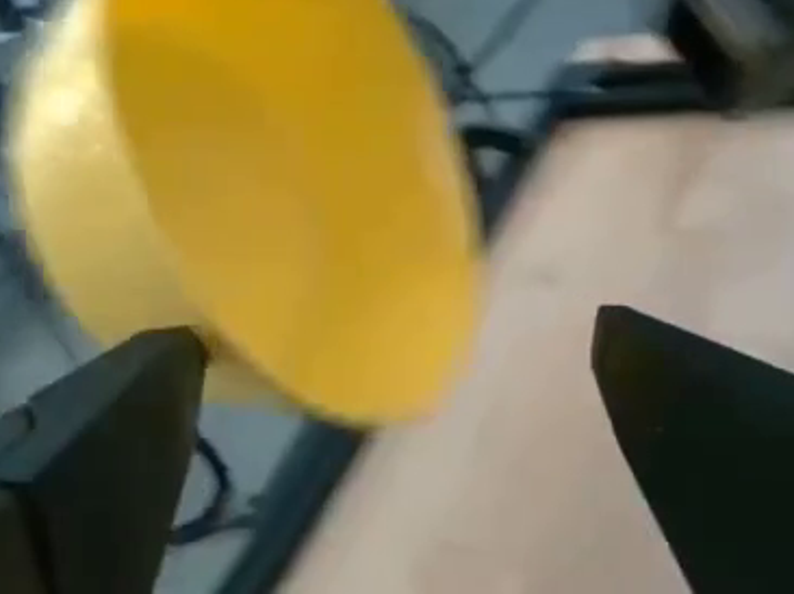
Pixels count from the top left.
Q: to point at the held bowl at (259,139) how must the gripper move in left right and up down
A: Left by 0.028 meters; up by 0.010 meters
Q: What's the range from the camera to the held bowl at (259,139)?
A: 0.184 meters
